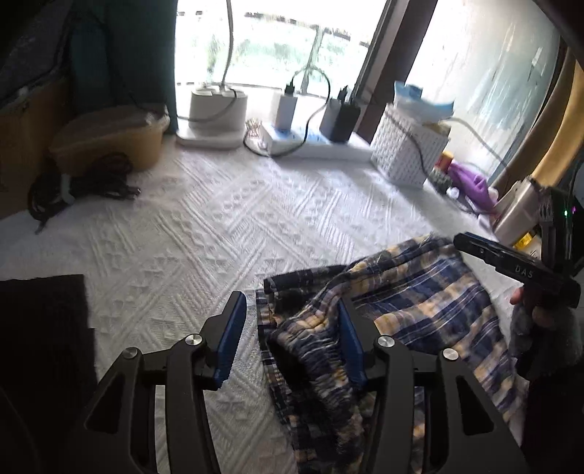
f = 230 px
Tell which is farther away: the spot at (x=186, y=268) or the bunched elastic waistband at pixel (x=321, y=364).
The spot at (x=186, y=268), I'd say.
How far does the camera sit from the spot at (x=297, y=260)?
Roughly 7.6 inches from the viewpoint.
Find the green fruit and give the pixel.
I can't tell, because I don't see any green fruit.
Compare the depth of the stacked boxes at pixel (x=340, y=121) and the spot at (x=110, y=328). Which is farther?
I can't spot any stacked boxes.
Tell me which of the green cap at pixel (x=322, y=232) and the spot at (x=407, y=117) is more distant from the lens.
This image doesn't seem to have a green cap in it.
